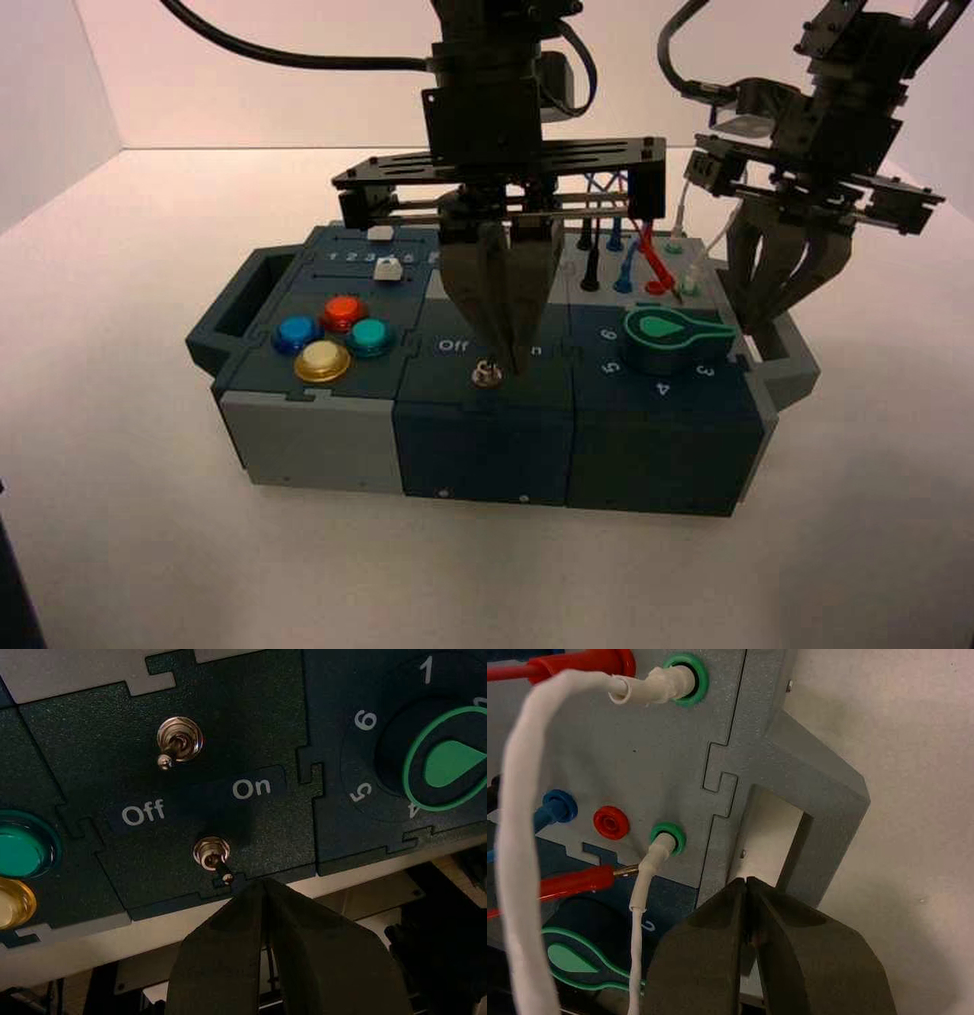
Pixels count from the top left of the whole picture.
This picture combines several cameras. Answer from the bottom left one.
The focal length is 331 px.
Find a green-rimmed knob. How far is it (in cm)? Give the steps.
Position in the image: (453, 760)
Edge pixels: (433, 699), (486, 784)
Size in the image = sqrt((486 - 433)^2 + (784 - 699)^2) = 100 px
True size ≈ 4.1 cm
Depth = focal length * true size / size in the image = 331 * 4.1 / 100 = 13.6 cm
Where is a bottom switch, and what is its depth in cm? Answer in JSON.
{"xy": [212, 854], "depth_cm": 14.9}
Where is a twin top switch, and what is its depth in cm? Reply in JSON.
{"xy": [179, 739], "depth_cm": 11.8}
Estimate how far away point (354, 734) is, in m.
0.135
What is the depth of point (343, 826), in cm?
15.9
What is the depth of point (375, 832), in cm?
16.4
